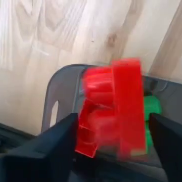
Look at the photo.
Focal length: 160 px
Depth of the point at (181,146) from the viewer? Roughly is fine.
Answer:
About 68 millimeters
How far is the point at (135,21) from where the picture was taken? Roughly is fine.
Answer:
About 177 millimeters
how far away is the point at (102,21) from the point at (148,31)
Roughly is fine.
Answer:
About 52 millimeters
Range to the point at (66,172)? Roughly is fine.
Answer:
About 83 millimeters
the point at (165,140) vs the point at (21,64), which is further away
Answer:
The point at (21,64)
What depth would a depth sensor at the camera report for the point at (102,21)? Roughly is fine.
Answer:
About 181 millimeters
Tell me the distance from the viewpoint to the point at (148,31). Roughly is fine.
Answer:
About 178 millimeters
